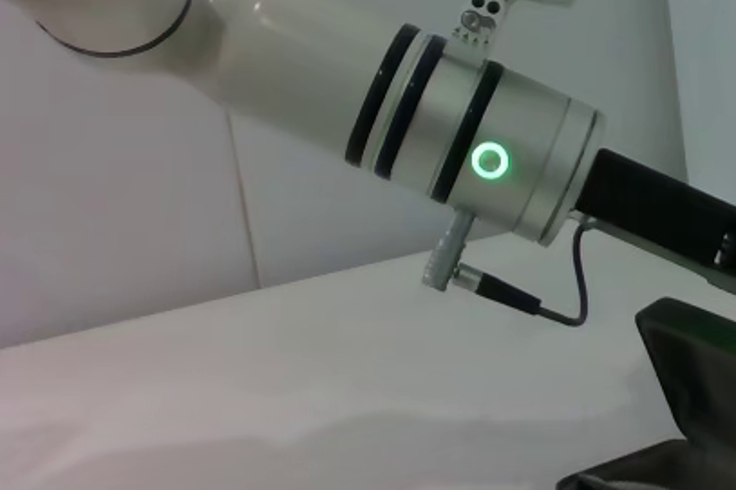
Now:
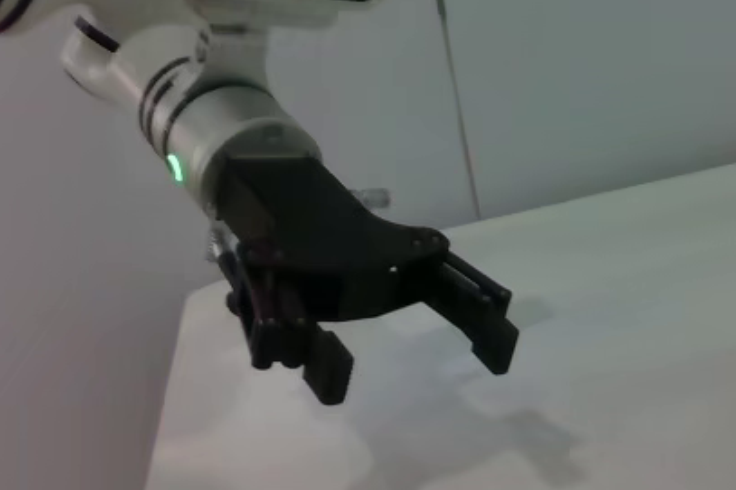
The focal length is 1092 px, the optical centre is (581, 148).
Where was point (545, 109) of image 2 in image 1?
[330, 176]
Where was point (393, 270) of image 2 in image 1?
moved
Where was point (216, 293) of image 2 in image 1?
out of view
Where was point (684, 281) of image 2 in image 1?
[465, 350]
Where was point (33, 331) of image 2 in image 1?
out of view
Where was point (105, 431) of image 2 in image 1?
out of view
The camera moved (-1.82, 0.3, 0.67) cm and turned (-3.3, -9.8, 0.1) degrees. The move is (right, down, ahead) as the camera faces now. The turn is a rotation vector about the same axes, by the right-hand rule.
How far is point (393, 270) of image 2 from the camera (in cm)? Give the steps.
Same point in image 1: it moved, so can't triangulate
Depth ≈ 40.8 cm
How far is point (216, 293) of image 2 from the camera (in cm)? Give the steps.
Same point in image 1: out of view, so can't triangulate
Depth ≈ 73.8 cm
